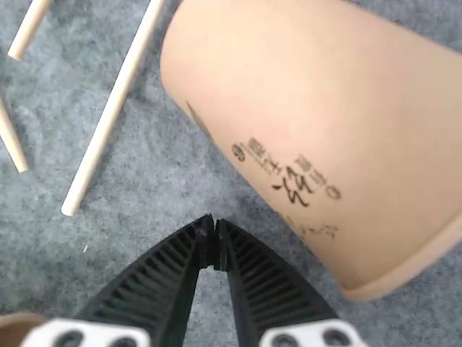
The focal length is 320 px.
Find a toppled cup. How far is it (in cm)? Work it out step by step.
Pixel: (304, 115)
Opposite edges: (250, 183), (419, 35)
Span in pixels = sqrt((419 - 250)^2 + (183 - 35)^2) = 225 px
Real span: about 5.7 cm
Depth = focal length * real span / span in pixels = 320 * 5.7 / 225 = 8.1 cm
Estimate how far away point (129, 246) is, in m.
0.136
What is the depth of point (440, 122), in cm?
6.6
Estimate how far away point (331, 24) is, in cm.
7.7
